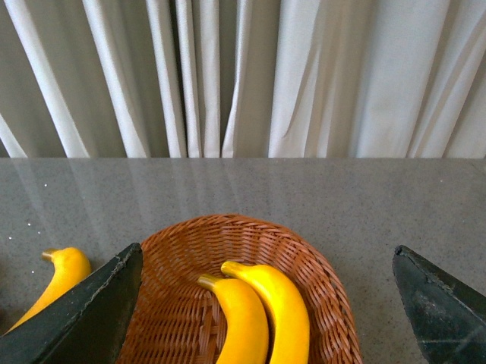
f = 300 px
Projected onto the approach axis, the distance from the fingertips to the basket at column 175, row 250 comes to 201 millimetres.
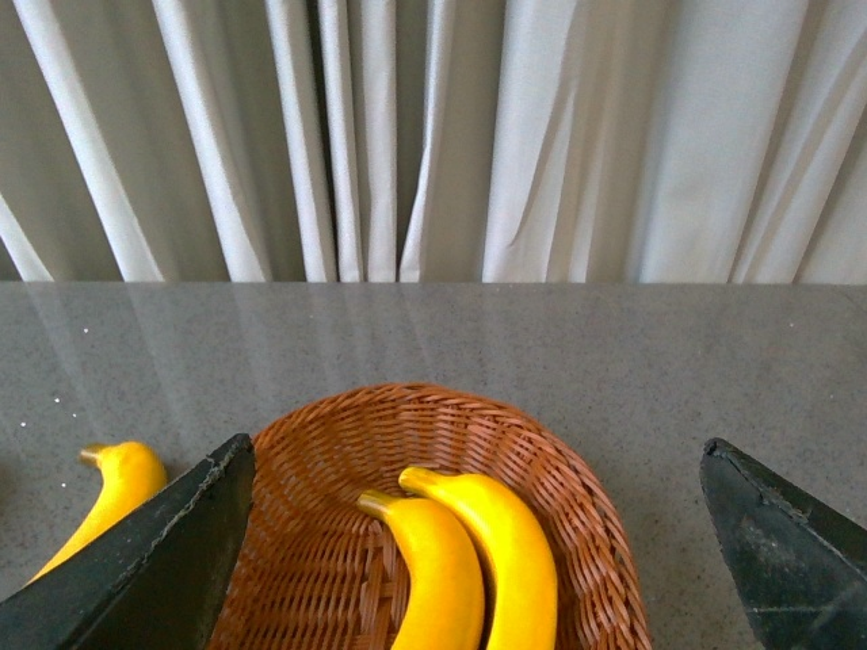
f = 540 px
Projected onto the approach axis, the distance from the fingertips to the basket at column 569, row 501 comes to 146 millimetres.
